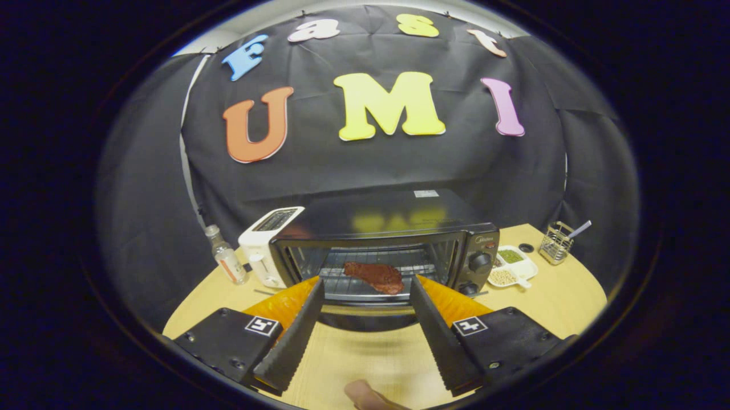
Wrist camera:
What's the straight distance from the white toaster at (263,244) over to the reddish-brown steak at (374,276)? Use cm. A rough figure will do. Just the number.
22
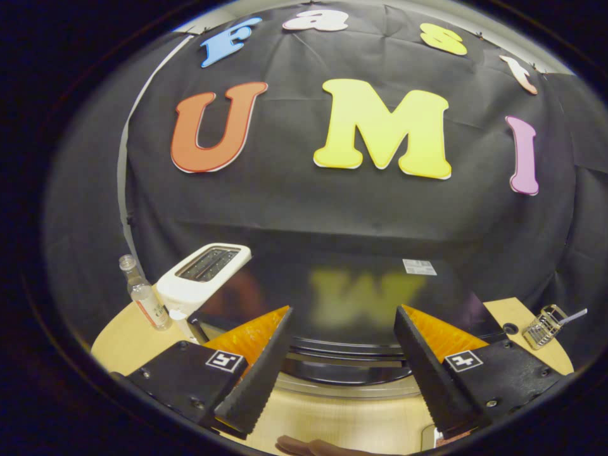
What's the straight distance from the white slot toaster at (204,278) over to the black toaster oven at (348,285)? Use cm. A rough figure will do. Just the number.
22
